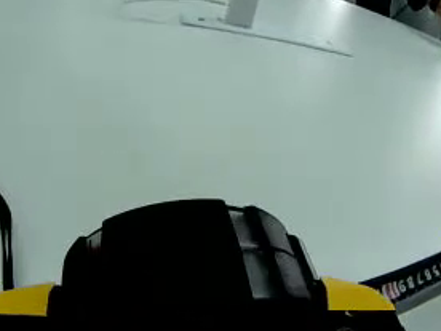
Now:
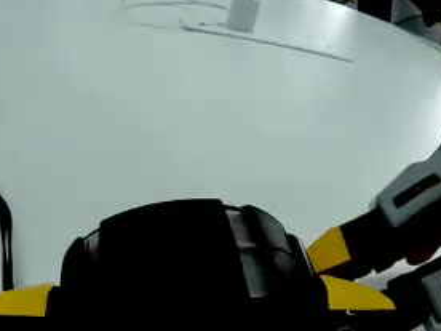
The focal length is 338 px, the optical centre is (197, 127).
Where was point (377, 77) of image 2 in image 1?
[376, 72]
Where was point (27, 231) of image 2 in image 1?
[28, 229]
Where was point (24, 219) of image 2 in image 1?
[24, 218]
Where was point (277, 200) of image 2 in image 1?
[272, 194]
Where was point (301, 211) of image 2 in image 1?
[298, 206]
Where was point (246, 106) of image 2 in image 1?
[245, 102]
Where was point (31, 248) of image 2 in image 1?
[31, 246]
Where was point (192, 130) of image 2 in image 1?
[191, 126]
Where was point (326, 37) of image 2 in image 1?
[326, 32]
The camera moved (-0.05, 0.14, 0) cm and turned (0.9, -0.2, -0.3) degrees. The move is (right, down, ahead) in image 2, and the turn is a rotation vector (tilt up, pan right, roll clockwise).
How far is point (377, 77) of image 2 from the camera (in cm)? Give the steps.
Same point in image 1: (376, 72)
Lens distortion: too large to triangulate
Estimated depth: about 51.7 cm
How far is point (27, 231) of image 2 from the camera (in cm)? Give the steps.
Same point in image 1: (28, 229)
Lens distortion: too large to triangulate
Estimated depth: about 16.5 cm
